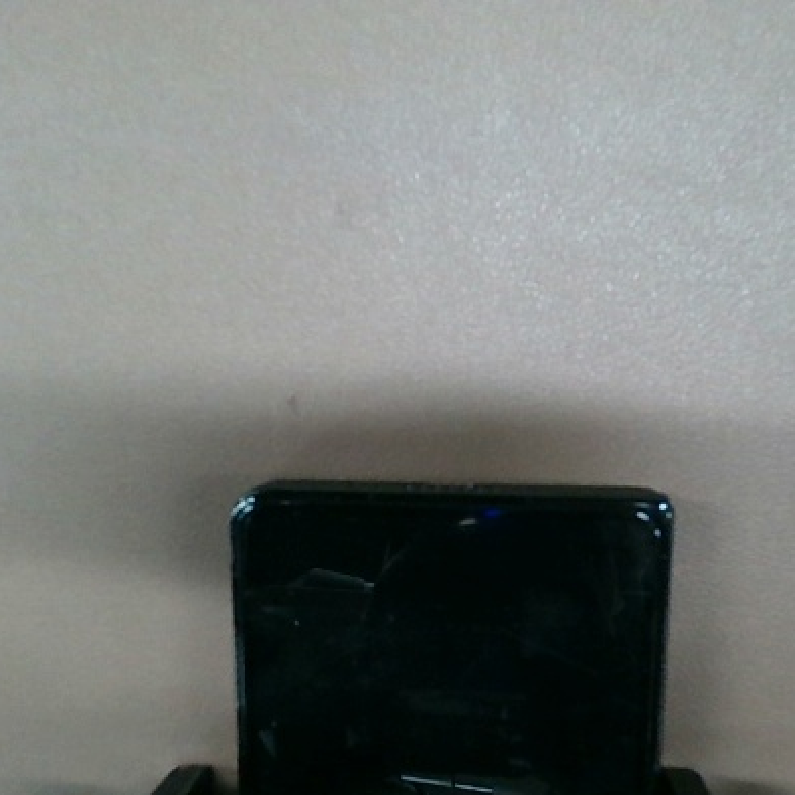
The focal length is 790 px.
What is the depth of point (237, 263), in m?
0.12
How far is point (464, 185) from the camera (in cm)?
12.2
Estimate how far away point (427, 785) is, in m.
0.13
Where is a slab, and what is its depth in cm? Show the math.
Position in the image: (450, 648)
Edges: (237, 726), (660, 726)
Apparent span = 660 - 237 = 423 px
Real span ~ 6.9 cm
Depth = focal length * real span / apparent span = 790 * 6.9 / 423 = 12.9 cm
